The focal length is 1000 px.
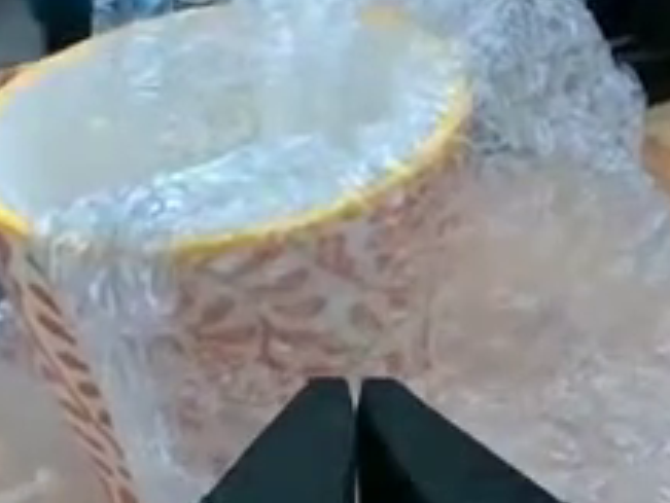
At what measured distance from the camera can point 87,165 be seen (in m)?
0.18

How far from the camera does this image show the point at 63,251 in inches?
5.76

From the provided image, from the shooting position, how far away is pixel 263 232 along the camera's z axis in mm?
147

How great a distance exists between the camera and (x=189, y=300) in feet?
0.49

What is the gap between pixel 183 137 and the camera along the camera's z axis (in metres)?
0.19

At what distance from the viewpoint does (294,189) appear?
0.511ft

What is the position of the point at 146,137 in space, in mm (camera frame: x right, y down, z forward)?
(-36, -22, 187)

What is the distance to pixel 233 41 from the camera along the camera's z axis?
19.0cm

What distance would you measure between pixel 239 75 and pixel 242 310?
0.185ft

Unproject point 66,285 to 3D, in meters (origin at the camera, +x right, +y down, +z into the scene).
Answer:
(-0.041, 0.005, 0.149)

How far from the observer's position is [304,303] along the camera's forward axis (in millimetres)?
155

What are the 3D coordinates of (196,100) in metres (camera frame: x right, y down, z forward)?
(-0.027, -0.029, 0.190)

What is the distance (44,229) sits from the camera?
0.15 m
